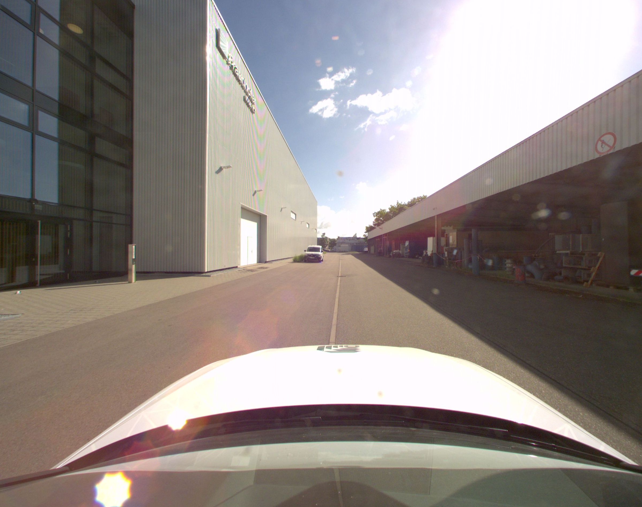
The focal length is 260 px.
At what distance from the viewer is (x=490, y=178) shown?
12258mm

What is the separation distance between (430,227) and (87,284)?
41.5m

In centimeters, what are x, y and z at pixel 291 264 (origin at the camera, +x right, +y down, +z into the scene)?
(-262, 95, 2421)

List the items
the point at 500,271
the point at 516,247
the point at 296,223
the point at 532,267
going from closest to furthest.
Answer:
the point at 532,267 → the point at 500,271 → the point at 516,247 → the point at 296,223

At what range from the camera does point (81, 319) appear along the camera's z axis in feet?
17.9

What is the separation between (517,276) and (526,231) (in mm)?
14072

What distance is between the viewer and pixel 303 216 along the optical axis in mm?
46631

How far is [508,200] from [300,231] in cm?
3008

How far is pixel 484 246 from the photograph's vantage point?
18.1 metres

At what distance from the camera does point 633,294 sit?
22.1 ft

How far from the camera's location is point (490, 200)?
19.3 m

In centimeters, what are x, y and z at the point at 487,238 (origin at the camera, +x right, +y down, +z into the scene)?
(1345, -119, 2027)

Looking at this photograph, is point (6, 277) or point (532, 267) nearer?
point (6, 277)

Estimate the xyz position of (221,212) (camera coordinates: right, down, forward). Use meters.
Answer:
(-5.71, -2.35, 15.39)

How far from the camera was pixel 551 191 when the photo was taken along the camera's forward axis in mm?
16297

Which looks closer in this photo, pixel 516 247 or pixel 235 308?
pixel 235 308

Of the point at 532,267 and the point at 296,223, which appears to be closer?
the point at 532,267

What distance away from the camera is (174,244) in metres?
13.7

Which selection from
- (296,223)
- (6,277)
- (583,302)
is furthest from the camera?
(296,223)

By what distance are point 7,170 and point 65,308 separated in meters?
6.40

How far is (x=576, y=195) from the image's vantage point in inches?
655

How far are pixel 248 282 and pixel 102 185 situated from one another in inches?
384

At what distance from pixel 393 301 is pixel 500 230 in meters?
18.4
